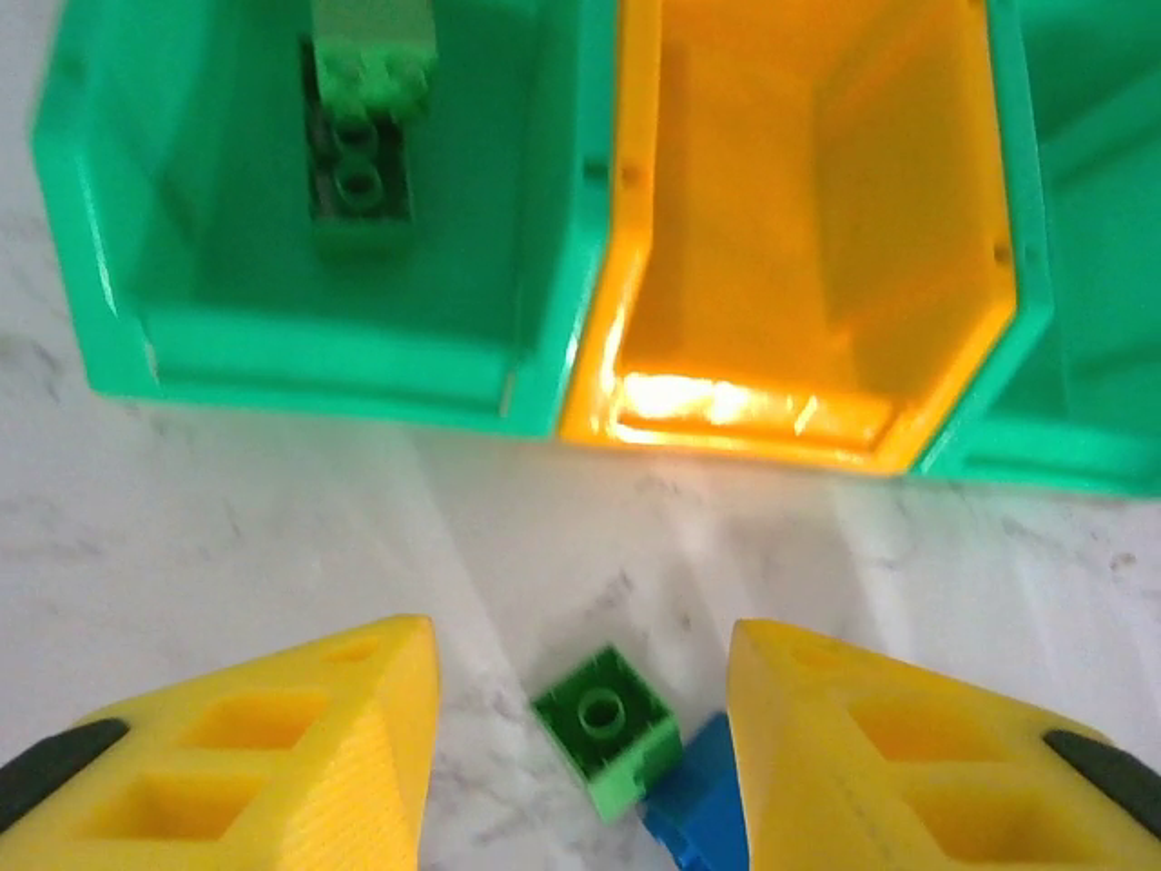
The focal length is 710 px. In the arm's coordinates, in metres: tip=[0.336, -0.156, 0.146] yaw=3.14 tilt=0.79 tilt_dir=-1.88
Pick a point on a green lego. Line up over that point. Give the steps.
Green lego: pixel (619, 735)
Spot straight below the gripper: (460, 620)
Gap right in the image ≈ 0.043 m
Gap up in the image ≈ -0.031 m
Image right, in the arm's axes = (cos(yaw), sin(yaw)) = (cos(3.14), sin(3.14)) = (-1.000, 0.002)
Image up, in the arm's axes = (-sin(yaw), cos(yaw)) = (-0.002, -1.000)
Move = gap right × image right + gap up × image up = 0.043 × (-1.000, 0.002) + (-0.031) × (-0.002, -1.000) = (-0.043, 0.031) m
New position = tip + move = (0.336, -0.156) + (-0.043, 0.031) = (0.293, -0.125) m
Distance to move = √((-0.043)² + 0.031²) = 0.053 m
Lined up before the move (within 0.02 m)? 0.053 ≥ 0.02, so no
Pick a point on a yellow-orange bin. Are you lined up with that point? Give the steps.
Yellow-orange bin: pixel (808, 289)
Spot straight below the gripper: (460, 620)
Gap right in the image ≈ 0.127 m
Gap up in the image ≈ 0.124 m
Image right, in the arm's axes = (cos(yaw), sin(yaw)) = (cos(3.14), sin(3.14)) = (-1.000, 0.002)
Image up, in the arm's axes = (-sin(yaw), cos(yaw)) = (-0.002, -1.000)
Move = gap right × image right + gap up × image up = 0.127 × (-1.000, 0.002) + 0.124 × (-0.002, -1.000) = (-0.127, -0.124) m
New position = tip + move = (0.336, -0.156) + (-0.127, -0.124) = (0.209, -0.280) m
Distance to move = √((-0.127)² + (-0.124)²) = 0.177 m
Lined up (within 0.02 m)? 0.177 ≥ 0.02, so no
